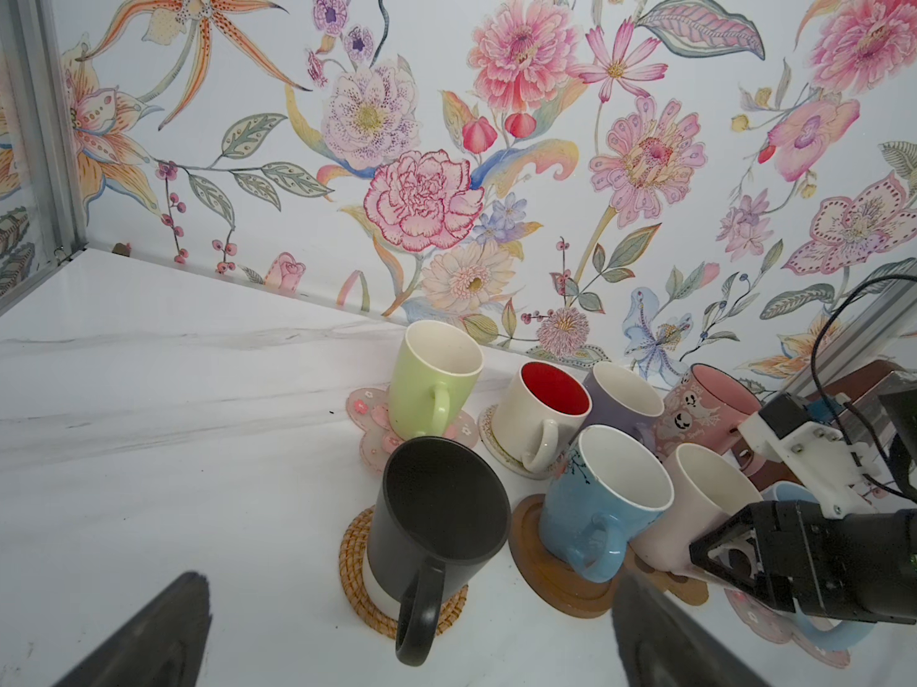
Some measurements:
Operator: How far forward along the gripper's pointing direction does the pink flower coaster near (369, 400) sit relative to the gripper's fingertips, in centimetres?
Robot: Something like 34.4 centimetres.
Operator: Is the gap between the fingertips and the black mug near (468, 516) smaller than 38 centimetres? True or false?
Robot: true
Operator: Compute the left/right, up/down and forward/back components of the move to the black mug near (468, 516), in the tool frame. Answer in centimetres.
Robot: In the end effector's own frame, reaching the black mug near (468, 516) takes a move of 4.5 centimetres to the right, 14.5 centimetres down and 16.4 centimetres forward.
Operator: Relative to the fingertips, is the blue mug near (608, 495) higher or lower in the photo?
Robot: In the photo, the blue mug near (608, 495) appears higher than the fingertips.
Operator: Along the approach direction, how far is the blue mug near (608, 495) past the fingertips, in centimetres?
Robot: 17.6 centimetres ahead.
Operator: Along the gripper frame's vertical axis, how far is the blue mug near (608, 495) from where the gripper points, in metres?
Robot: The up/down offset of the blue mug near (608, 495) from the tool axis, in the end effector's frame, is 0.139 metres down.
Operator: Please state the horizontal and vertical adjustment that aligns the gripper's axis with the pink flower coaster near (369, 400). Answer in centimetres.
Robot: It's 4.2 centimetres to the left and 16.2 centimetres down.
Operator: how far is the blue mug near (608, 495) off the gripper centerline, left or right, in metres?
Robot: Should be 0.153 metres to the right.
